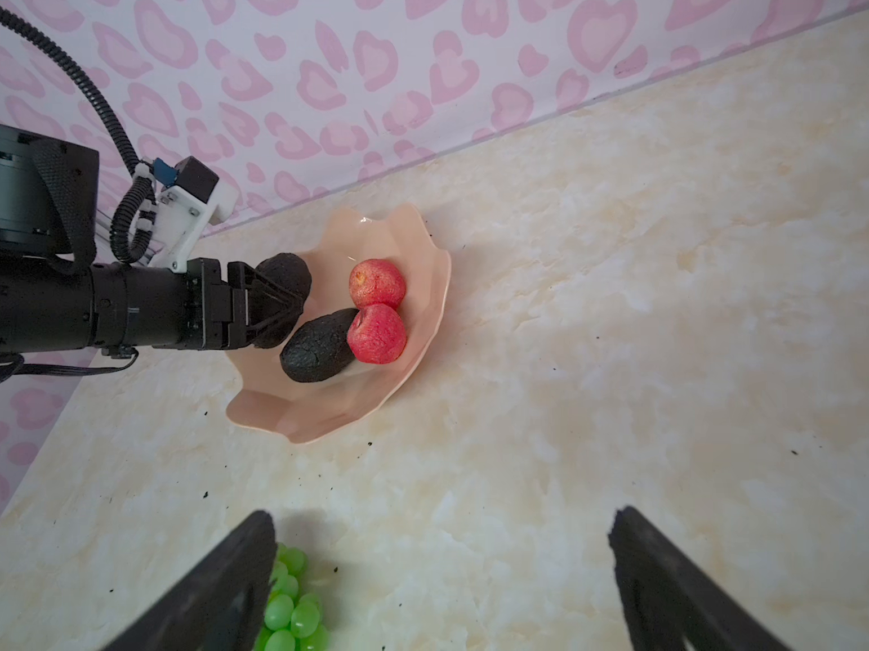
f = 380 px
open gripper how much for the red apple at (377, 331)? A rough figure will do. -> around 2 inches
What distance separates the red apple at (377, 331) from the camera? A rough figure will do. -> around 13 inches
